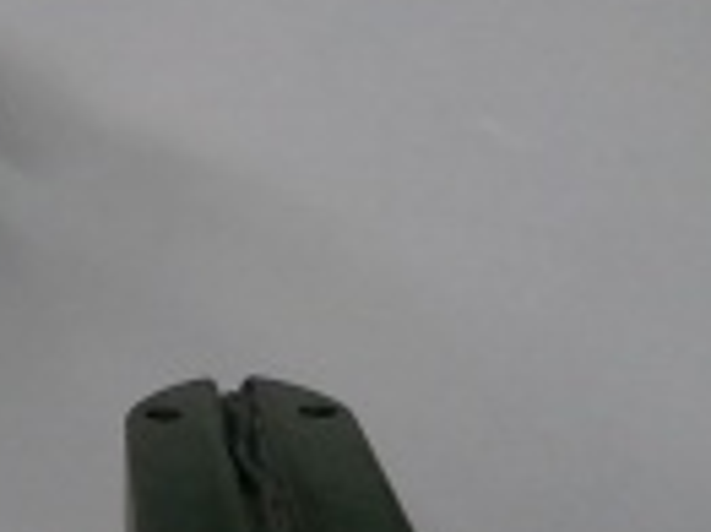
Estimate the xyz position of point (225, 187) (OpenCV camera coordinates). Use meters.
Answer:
(-0.022, -0.013, 0.198)

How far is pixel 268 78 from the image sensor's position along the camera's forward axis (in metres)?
0.212

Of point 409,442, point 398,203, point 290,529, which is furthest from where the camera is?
point 398,203

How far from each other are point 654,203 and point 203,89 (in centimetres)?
7.7

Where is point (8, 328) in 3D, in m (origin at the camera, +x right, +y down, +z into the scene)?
(-0.054, 0.009, 0.178)

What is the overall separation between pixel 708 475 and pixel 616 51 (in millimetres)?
81

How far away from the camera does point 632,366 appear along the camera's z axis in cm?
18.8

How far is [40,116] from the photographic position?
202 mm

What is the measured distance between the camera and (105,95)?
20.6cm

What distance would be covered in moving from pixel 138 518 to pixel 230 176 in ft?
0.392

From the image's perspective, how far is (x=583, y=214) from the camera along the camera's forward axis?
0.203 metres

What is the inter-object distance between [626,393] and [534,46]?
70 mm

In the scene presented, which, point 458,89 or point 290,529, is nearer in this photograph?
point 290,529

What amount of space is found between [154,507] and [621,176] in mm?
140

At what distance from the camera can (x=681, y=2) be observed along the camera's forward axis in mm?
233

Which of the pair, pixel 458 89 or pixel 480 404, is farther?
pixel 458 89

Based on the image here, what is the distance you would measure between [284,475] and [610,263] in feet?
0.388

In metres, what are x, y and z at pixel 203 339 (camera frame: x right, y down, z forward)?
(-0.024, 0.011, 0.181)

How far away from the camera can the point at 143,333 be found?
0.591ft

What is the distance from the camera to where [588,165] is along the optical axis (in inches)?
8.24

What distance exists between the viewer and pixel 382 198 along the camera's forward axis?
0.200 m

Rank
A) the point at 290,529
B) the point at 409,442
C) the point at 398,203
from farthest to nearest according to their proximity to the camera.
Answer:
the point at 398,203 > the point at 409,442 > the point at 290,529

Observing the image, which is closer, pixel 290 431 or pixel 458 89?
pixel 290 431
